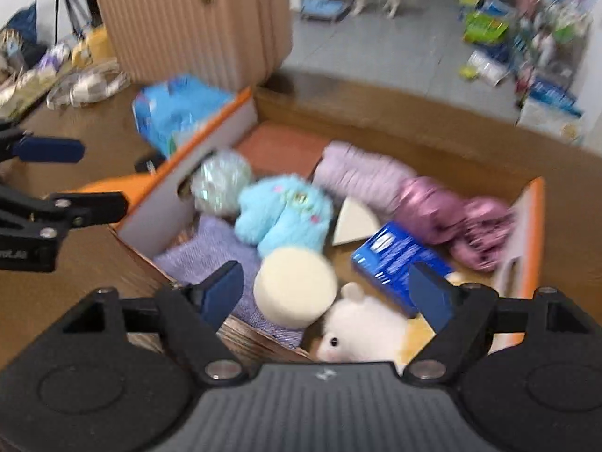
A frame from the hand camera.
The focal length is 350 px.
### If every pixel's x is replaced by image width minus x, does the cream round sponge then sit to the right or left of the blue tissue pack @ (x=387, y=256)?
right

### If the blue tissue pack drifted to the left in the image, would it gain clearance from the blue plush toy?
no

